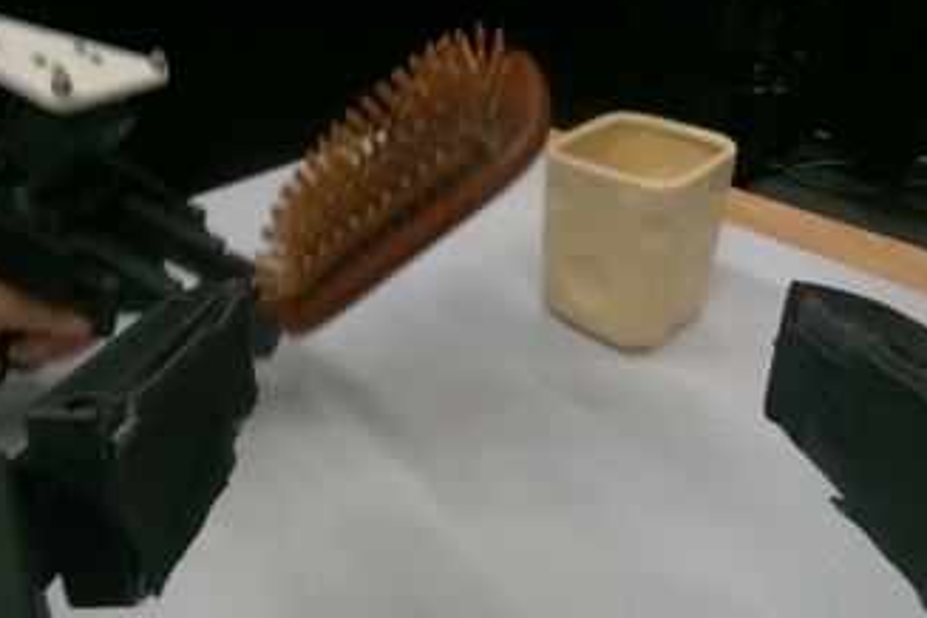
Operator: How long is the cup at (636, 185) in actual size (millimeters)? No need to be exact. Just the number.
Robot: 134
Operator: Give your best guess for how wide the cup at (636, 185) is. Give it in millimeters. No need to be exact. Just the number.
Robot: 95
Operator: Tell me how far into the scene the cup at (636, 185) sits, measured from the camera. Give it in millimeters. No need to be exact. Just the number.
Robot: 296
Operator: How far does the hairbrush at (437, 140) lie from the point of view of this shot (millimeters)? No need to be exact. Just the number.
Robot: 196
